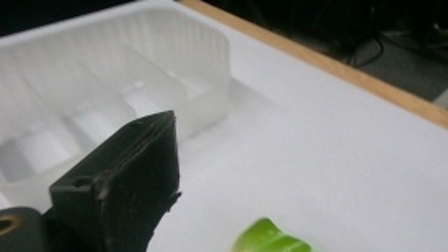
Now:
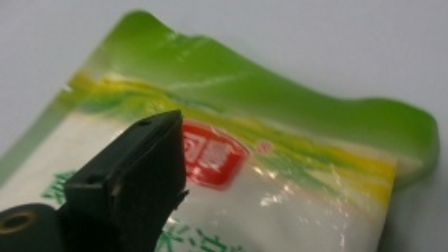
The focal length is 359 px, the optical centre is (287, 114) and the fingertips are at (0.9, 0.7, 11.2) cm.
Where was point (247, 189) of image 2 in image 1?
out of view
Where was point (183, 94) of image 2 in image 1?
out of view
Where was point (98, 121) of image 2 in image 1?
out of view
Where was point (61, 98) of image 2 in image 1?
out of view
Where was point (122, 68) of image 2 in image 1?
out of view
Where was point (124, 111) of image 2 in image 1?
out of view
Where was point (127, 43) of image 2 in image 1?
[254, 236]
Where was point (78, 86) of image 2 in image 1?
out of view
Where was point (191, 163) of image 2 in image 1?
out of view
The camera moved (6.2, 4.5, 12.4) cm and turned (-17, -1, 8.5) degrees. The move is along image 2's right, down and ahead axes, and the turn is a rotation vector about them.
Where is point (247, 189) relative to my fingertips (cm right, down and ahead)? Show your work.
Match in image 1: out of view, so can't triangulate
Estimated depth ≈ 11.3 cm
Right of the camera = (x − centre x) × depth / focal length = (247 − 287) × 11.3 / 359 = -1.3 cm
Down from the camera = (y − centre y) × depth / focal length = (189 − 114) × 11.3 / 359 = 2.4 cm
From the fingertips = (right, down, depth) − fingertips = (-1.3, 2.4, 11.3) − (0.9, 0.7, 11.2) = (-2.2, 1.7, 0.1) cm
Between the fingers? maybe
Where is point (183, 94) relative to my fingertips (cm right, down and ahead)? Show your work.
Match in image 1: out of view, so can't triangulate
Estimated depth ≈ 14.5 cm
Right of the camera = (x − centre x) × depth / focal length = (183 − 287) × 14.5 / 359 = -4.2 cm
Down from the camera = (y − centre y) × depth / focal length = (94 − 114) × 14.5 / 359 = -0.8 cm
From the fingertips = (right, down, depth) − fingertips = (-4.2, -0.8, 14.5) − (0.9, 0.7, 11.2) = (-5.1, -1.5, 3.3) cm
Between the fingers? no
